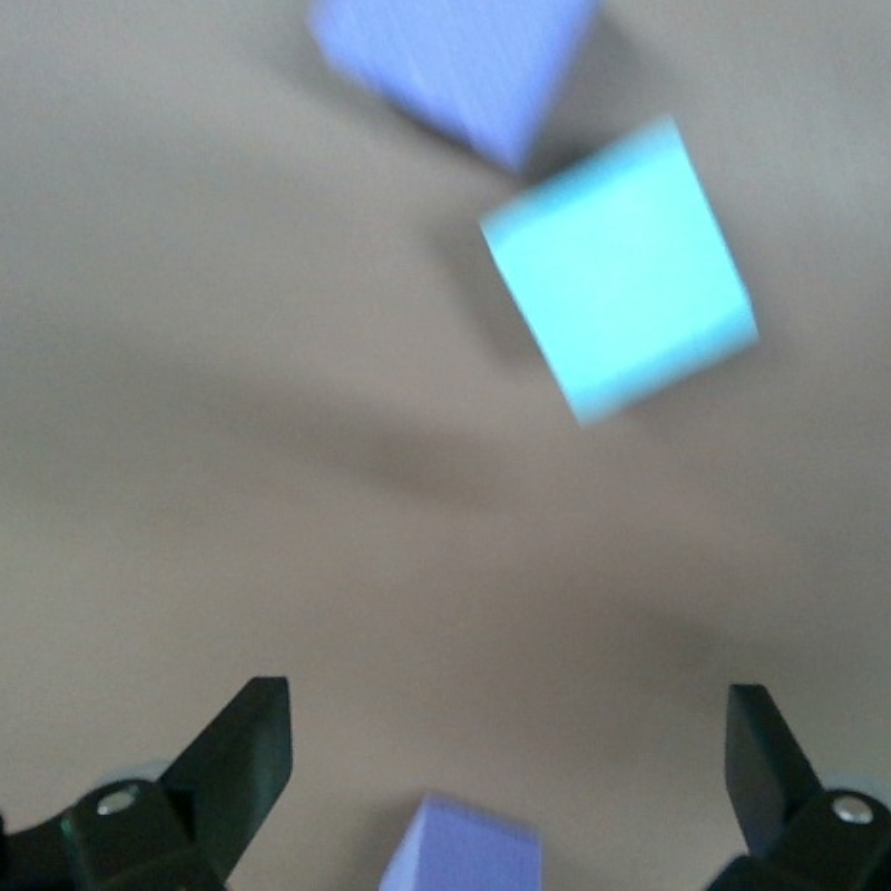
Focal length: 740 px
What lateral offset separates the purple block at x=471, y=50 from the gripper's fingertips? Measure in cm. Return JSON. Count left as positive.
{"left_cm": 1.2}
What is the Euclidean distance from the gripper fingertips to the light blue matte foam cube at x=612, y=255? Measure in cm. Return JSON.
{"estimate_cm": 12.8}
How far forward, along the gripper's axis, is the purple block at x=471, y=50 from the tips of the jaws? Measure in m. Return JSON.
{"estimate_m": 0.043}
